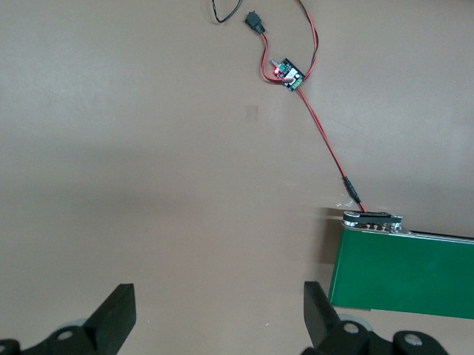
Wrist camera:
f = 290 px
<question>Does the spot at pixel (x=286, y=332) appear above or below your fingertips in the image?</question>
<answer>Below</answer>
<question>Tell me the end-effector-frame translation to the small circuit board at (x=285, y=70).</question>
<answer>Right 0.092 metres / up 0.227 metres / forward 0.366 metres</answer>
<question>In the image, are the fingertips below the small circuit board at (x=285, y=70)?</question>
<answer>Yes</answer>
